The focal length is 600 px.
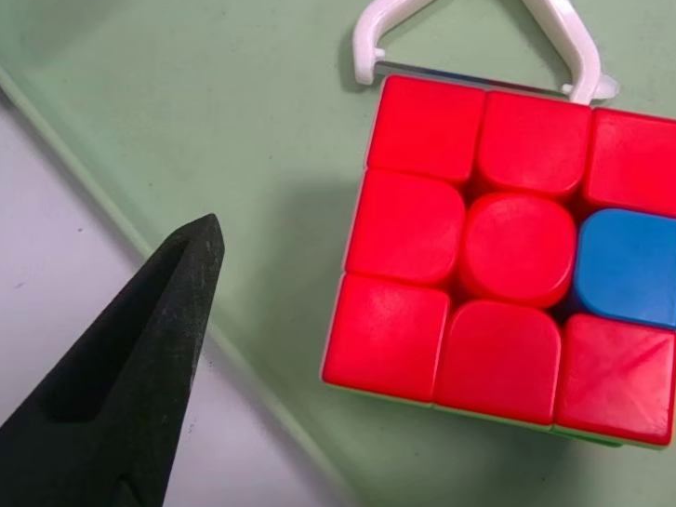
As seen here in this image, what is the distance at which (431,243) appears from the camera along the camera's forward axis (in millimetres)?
97

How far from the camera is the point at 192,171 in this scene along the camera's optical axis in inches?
6.61

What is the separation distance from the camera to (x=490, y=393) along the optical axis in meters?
0.090

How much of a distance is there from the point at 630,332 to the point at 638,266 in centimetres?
1.1

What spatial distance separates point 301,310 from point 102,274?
0.180ft

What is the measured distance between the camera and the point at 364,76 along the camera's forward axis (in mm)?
161

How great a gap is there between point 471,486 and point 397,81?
0.094m

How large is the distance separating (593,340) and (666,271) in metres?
0.016

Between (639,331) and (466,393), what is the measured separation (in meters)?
0.029

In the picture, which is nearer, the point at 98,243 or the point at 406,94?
the point at 406,94

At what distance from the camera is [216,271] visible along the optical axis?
0.124m

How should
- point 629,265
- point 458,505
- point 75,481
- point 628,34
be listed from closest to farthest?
point 75,481, point 629,265, point 458,505, point 628,34

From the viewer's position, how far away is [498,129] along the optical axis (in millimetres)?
100

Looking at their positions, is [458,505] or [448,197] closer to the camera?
[448,197]

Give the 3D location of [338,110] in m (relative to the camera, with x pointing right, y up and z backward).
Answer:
(0.000, 0.040, -0.167)

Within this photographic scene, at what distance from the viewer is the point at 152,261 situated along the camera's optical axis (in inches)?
4.14

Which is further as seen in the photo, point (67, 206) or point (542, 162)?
point (67, 206)

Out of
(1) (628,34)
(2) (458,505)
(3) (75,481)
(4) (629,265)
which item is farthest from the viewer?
(1) (628,34)

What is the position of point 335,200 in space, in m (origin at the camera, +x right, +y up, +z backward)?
(0.000, 0.014, -0.161)

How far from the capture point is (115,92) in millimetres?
177

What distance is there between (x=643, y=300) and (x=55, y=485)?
8.4 cm

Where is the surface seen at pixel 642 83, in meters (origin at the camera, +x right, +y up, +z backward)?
(0.084, 0.047, -0.157)

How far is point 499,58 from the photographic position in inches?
6.47
